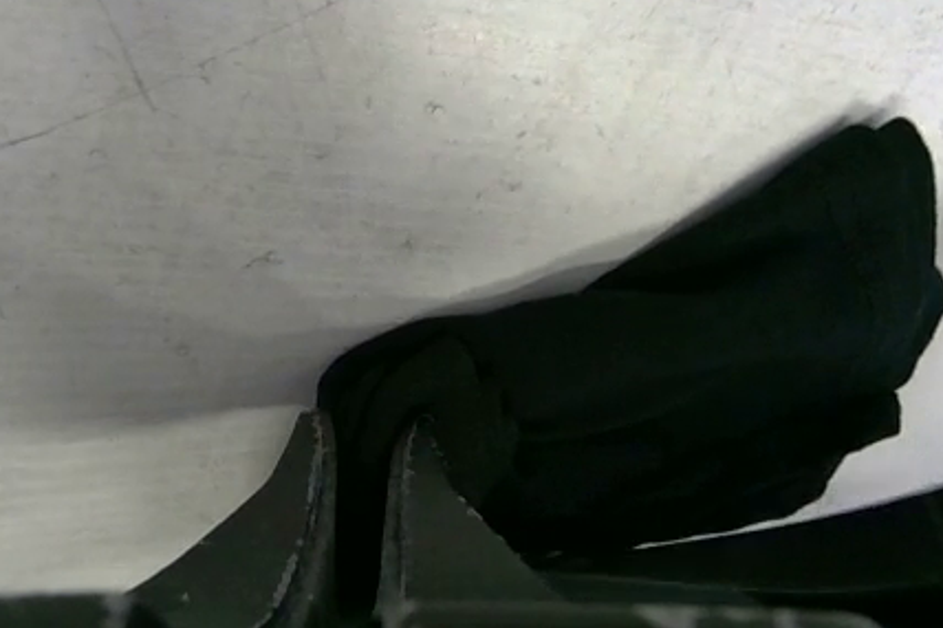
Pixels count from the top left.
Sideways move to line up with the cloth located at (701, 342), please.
Right 6.4 cm.
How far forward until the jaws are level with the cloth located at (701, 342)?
3.0 cm.
